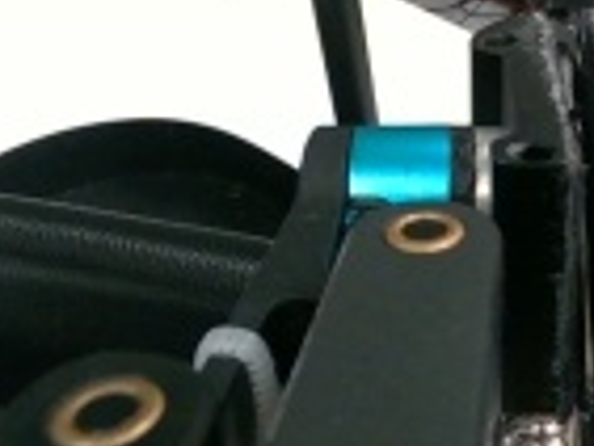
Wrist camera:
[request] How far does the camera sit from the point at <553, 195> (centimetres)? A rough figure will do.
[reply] Looks like 8 cm.
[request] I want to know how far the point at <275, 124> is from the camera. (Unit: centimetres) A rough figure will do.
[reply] Roughly 40 cm from the viewpoint.
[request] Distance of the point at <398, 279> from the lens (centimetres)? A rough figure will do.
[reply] It's about 7 cm away.
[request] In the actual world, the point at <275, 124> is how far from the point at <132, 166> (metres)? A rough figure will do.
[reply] approx 0.06 m
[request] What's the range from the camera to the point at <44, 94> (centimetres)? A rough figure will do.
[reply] It's roughly 44 cm from the lens.
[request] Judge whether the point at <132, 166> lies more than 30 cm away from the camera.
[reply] Yes.
